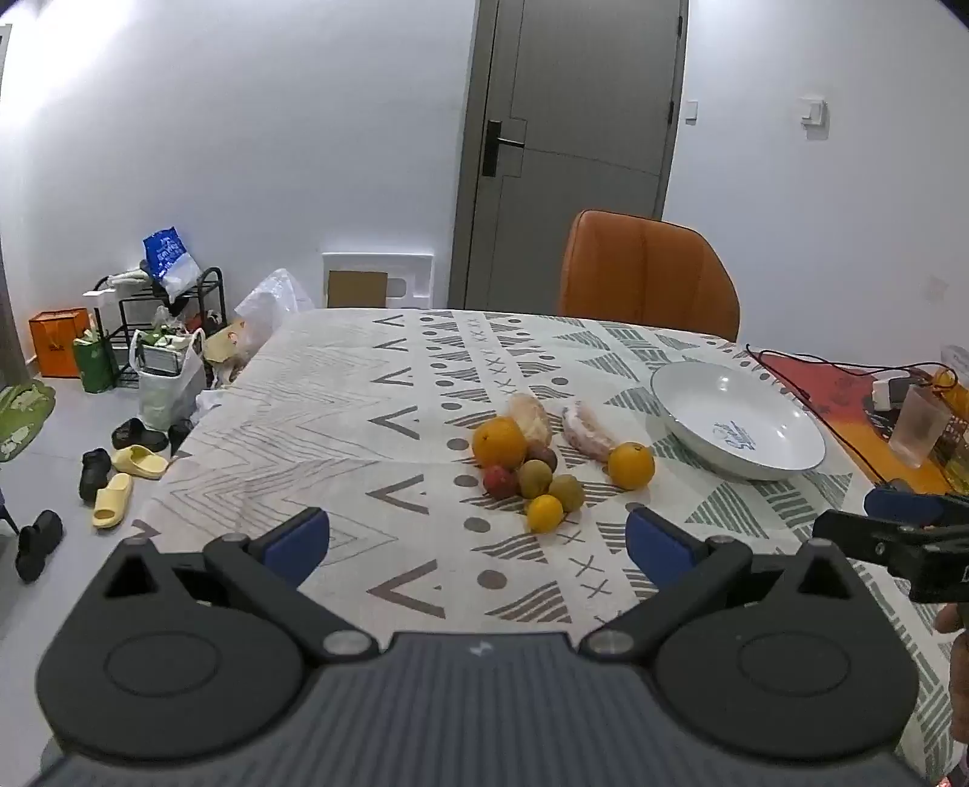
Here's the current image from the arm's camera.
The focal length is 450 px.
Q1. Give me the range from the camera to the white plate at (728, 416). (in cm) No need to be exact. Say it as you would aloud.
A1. forty-five centimetres

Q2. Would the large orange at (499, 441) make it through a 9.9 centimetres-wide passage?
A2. yes

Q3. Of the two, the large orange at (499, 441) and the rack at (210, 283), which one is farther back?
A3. the rack

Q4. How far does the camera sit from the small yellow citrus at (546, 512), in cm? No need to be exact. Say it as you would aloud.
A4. twenty-nine centimetres

